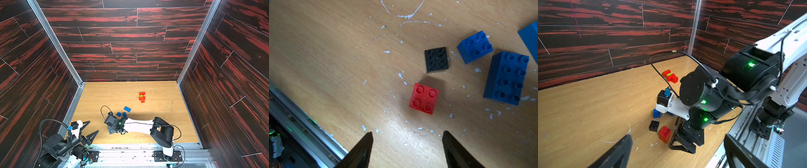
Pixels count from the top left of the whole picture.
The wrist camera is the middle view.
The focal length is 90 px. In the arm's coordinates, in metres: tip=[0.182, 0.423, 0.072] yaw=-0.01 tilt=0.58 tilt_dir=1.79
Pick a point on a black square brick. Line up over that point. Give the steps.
Black square brick: at (436, 59)
Spot straight below the gripper: (411, 119)
Error right in the picture ≈ 0.039 m
Error up in the picture ≈ 0.086 m
Picture right, in the arm's axes = (cos(yaw), sin(yaw)) = (cos(-0.01), sin(-0.01)) = (1.000, -0.010)
Picture up, in the arm's axes = (-sin(yaw), cos(yaw)) = (0.010, 1.000)
Move = error right · picture right + error up · picture up = 0.039 · (1.000, -0.010) + 0.086 · (0.010, 1.000) = (0.040, 0.086) m
New position = tip + move = (0.182, 0.423) + (0.040, 0.086) = (0.222, 0.509) m
Distance to move = √(0.040² + 0.086²) = 0.095 m
Already lined up (within 0.02 m)? 0.095 ≥ 0.02, so no
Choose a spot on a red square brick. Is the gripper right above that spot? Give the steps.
Red square brick: at (423, 98)
Spot straight below the gripper: (411, 119)
Error right in the picture ≈ 0.020 m
Error up in the picture ≈ 0.034 m
Picture right, in the arm's axes = (cos(yaw), sin(yaw)) = (cos(-0.01), sin(-0.01)) = (1.000, -0.010)
Picture up, in the arm's axes = (-sin(yaw), cos(yaw)) = (0.010, 1.000)
Move = error right · picture right + error up · picture up = 0.020 · (1.000, -0.010) + 0.034 · (0.010, 1.000) = (0.020, 0.034) m
New position = tip + move = (0.182, 0.423) + (0.020, 0.034) = (0.202, 0.457) m
Distance to move = √(0.020² + 0.034²) = 0.039 m
Lined up (within 0.02 m)? 0.039 ≥ 0.02, so no
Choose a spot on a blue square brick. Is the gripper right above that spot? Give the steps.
Blue square brick: at (475, 47)
Spot straight below the gripper: (411, 119)
Error right in the picture ≈ 0.092 m
Error up in the picture ≈ 0.102 m
Picture right, in the arm's axes = (cos(yaw), sin(yaw)) = (cos(-0.01), sin(-0.01)) = (1.000, -0.010)
Picture up, in the arm's axes = (-sin(yaw), cos(yaw)) = (0.010, 1.000)
Move = error right · picture right + error up · picture up = 0.092 · (1.000, -0.010) + 0.102 · (0.010, 1.000) = (0.093, 0.101) m
New position = tip + move = (0.182, 0.423) + (0.093, 0.101) = (0.275, 0.524) m
Distance to move = √(0.093² + 0.101²) = 0.137 m
Lined up (within 0.02 m)? 0.137 ≥ 0.02, so no
